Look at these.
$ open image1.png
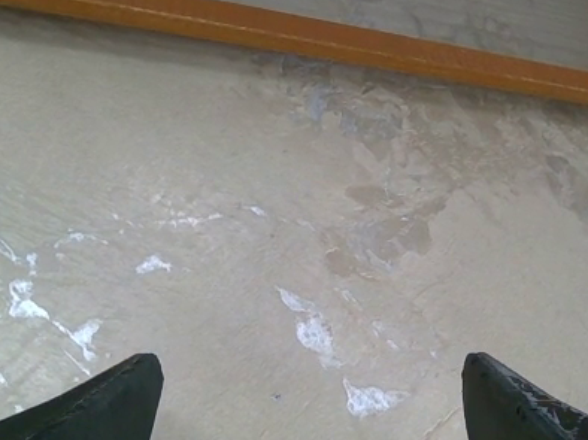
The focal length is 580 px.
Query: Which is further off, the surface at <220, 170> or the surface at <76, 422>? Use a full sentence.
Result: Comparing the surface at <220, 170> with the surface at <76, 422>, the object at greater depth is the surface at <220, 170>.
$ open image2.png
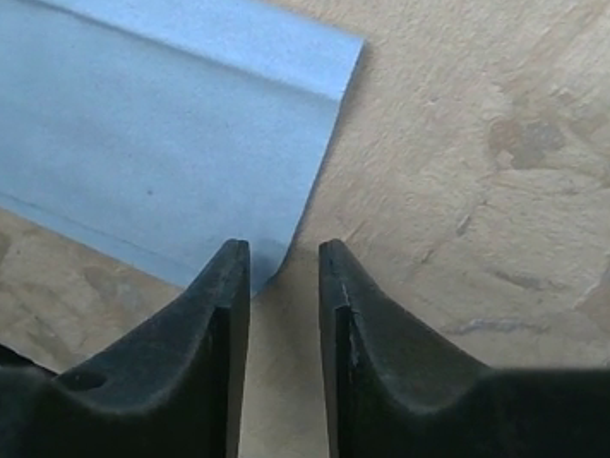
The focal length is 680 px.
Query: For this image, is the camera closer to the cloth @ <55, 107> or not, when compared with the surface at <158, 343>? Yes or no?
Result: no
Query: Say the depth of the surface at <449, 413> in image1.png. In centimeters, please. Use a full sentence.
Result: The surface at <449, 413> in image1.png lies at roughly 25.1 cm from the camera.
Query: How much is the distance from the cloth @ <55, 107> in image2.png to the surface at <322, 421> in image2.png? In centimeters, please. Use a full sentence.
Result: The Euclidean distance from the cloth @ <55, 107> in image2.png to the surface at <322, 421> in image2.png measures 10.0 cm.
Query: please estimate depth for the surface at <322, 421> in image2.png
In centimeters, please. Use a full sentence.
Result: Relative to the camera, the surface at <322, 421> in image2.png sits at a depth of 17.1 cm.
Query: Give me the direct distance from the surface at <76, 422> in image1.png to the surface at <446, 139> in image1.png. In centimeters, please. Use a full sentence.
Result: As the crow flies, the surface at <76, 422> in image1.png to the surface at <446, 139> in image1.png is 24.9 cm.
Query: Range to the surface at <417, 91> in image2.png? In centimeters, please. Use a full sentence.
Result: The distance between the camera and the surface at <417, 91> in image2.png comes out to 14.6 cm.
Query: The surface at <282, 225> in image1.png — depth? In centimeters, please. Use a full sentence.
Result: The distance between the camera and the surface at <282, 225> in image1.png comes out to 26.2 cm.
